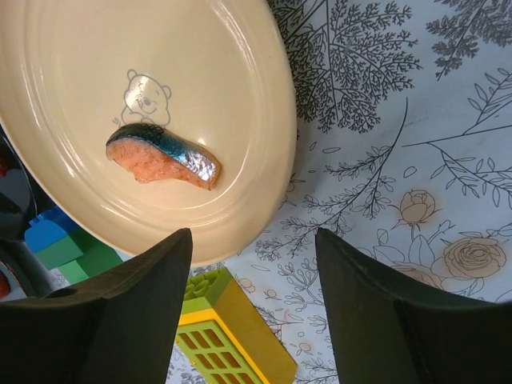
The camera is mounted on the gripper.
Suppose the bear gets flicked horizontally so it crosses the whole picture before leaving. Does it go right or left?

right

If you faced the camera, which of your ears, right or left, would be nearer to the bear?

right

